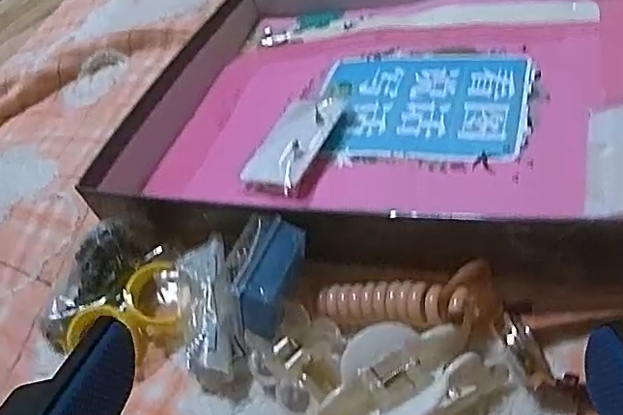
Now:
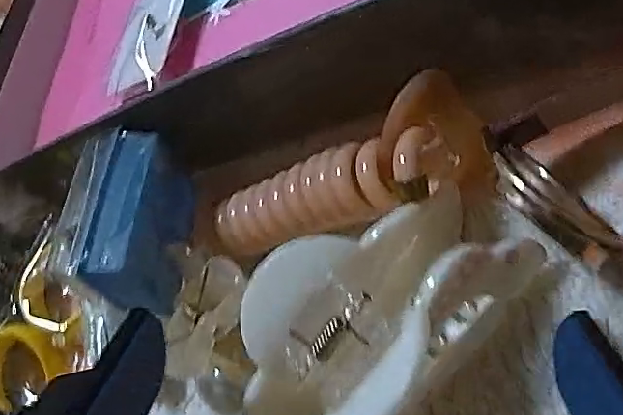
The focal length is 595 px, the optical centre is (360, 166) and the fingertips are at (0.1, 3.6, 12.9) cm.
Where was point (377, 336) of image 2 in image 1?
[418, 383]
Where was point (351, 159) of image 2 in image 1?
[422, 291]
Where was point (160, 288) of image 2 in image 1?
[275, 323]
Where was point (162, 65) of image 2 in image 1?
[297, 181]
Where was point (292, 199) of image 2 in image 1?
[384, 301]
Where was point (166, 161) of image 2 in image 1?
[304, 250]
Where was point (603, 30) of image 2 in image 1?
[580, 270]
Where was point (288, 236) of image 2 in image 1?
[379, 319]
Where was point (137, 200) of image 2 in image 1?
[287, 267]
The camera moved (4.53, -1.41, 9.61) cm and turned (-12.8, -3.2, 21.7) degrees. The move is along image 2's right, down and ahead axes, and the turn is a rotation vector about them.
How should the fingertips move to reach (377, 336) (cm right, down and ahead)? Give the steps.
Match in image 1: (418, 383)
Lens distortion: too large to triangulate
Estimated depth: about 10.0 cm
Right of the camera = (x - centre x) * depth / focal length = (377 - 360) * 10.0 / 595 = 0.3 cm
Down from the camera = (y - centre y) * depth / focal length = (336 - 166) * 10.0 / 595 = 2.9 cm
From the fingertips = (right, down, depth) - fingertips = (0.3, 2.9, 10.0) - (0.1, 3.6, 12.9) = (0.2, -0.7, -2.9) cm
Between the fingers? maybe
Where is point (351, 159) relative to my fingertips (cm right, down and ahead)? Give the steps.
Match in image 1: (422, 291)
Lens distortion: small
With the camera's turn undone = (422, 291) rotated by (12.8, 3.2, -21.7) degrees = (471, 122)
Shift in x = 471 - 351 = 120 px
Pixels from centre = 471 - 360 = 111 px
Depth = (focal length * move right - pixels from centre * move ahead) / shift = (595 * 4.53 - 111 * 9.61) / 120 = (2695.35 - 1066.71) / 120 = 1628.64 / 120 = 13.6 cm
Right of the camera = (x - centre x) * depth / focal length = (351 - 360) * 13.6 / 595 = -0.2 cm
Down from the camera = (y - centre y) * depth / focal length = (159 - 166) * 13.6 / 595 = -0.2 cm
From the fingertips = (right, down, depth) - fingertips = (-0.2, -0.2, 13.6) - (0.1, 3.6, 12.9) = (-0.3, -3.8, 0.7) cm
Between the fingers? no
